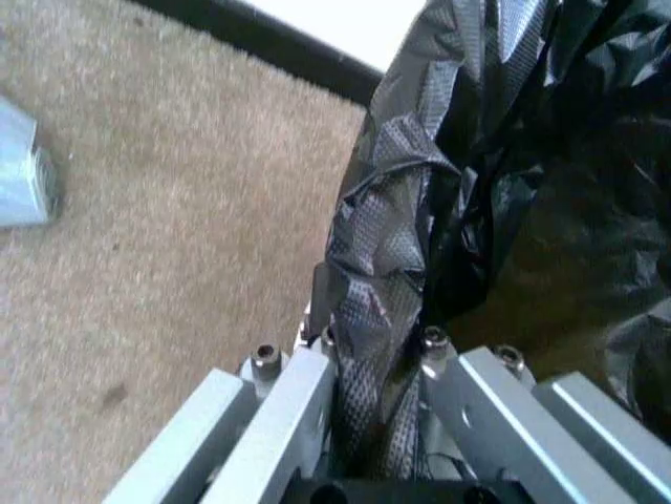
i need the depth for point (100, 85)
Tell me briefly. 342 mm, roughly.
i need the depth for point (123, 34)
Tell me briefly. 362 mm, roughly.
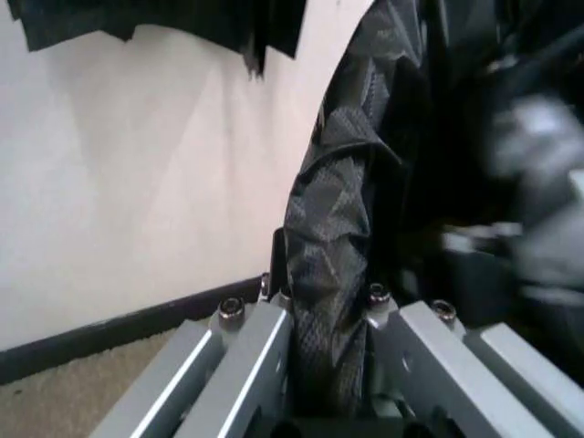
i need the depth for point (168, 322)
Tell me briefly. 545 mm, roughly.
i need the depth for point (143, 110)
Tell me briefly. 357 mm, roughly.
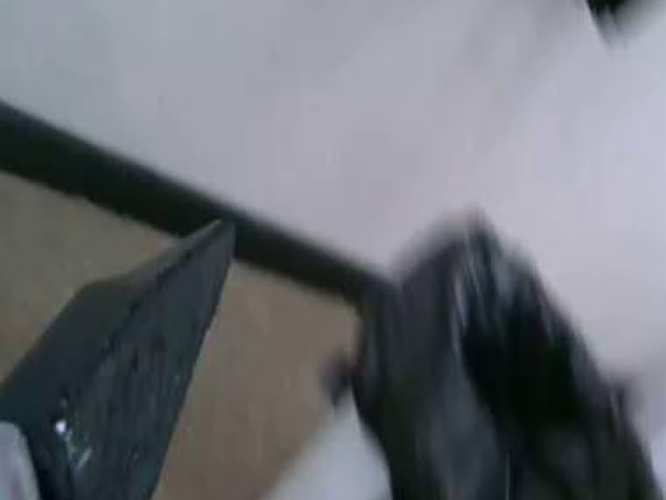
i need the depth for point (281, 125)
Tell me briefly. 548 mm, roughly.
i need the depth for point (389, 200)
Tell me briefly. 638 mm, roughly.
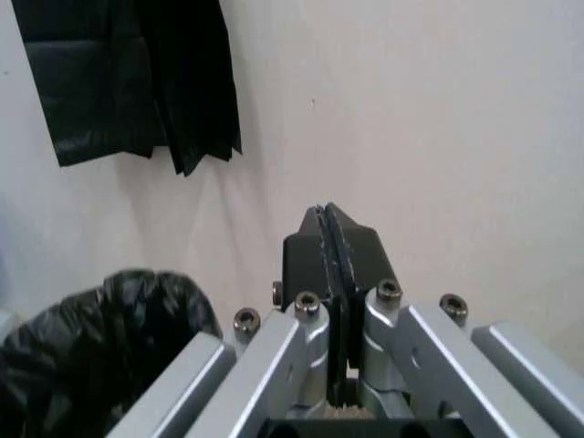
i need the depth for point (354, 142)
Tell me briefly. 440 mm, roughly.
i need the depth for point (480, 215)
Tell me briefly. 446 mm, roughly.
